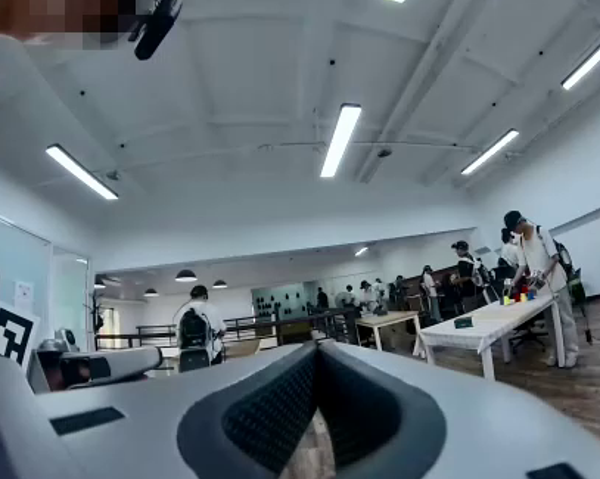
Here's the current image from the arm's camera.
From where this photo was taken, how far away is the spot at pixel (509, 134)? 8.2 feet.
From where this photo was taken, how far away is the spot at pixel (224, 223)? 14.6 feet.
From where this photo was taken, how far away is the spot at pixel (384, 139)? 12.0 feet.
